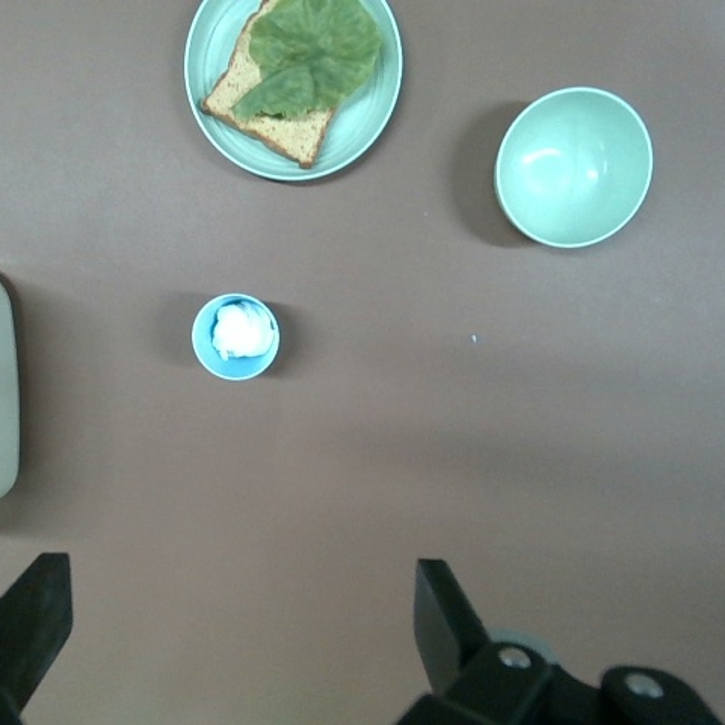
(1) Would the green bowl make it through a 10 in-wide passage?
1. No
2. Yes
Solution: 2
